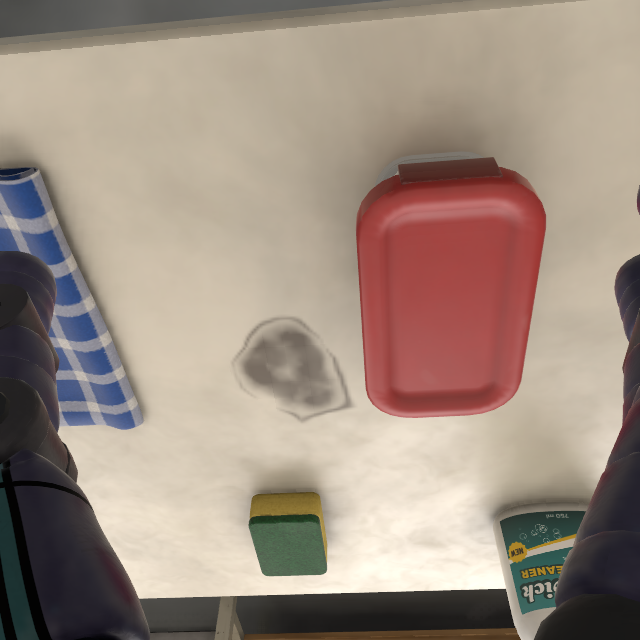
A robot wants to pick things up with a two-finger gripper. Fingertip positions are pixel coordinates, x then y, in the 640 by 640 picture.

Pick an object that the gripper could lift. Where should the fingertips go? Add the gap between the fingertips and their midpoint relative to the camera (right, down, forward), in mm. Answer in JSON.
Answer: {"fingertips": [[247, 528], [335, 525]], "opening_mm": 86, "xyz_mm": [-28, 201, 595]}

